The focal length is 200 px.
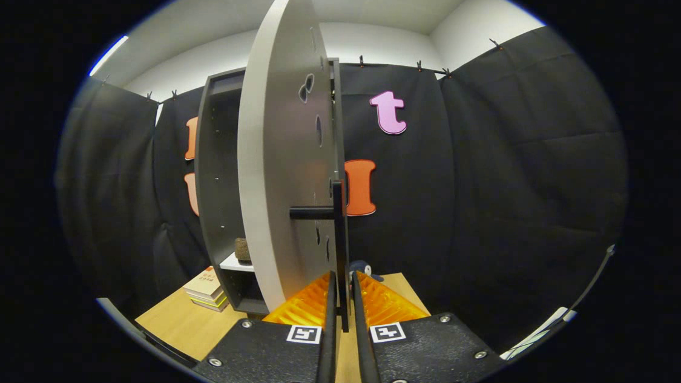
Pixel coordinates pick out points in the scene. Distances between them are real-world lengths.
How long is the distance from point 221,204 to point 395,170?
2.754ft

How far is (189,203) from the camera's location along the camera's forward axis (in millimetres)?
902

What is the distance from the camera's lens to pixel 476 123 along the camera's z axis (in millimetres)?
845

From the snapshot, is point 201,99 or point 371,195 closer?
point 201,99

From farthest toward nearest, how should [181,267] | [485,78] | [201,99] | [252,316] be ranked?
[181,267] → [485,78] → [252,316] → [201,99]

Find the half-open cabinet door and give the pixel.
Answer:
(276, 165)

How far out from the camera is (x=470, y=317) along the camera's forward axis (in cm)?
80.1

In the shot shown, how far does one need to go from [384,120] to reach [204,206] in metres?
0.960

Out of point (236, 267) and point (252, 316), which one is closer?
point (236, 267)

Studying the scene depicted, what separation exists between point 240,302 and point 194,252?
730 mm

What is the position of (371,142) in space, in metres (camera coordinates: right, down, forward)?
(0.164, -0.298, 1.015)

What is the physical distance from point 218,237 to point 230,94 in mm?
500

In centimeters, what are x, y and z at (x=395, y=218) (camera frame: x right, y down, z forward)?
(30.0, 16.6, 104.2)

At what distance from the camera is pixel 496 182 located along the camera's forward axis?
0.789 metres

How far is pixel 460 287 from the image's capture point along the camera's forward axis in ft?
3.140

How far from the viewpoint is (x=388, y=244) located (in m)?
1.053

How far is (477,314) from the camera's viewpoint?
2.480 feet

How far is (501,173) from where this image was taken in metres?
0.751
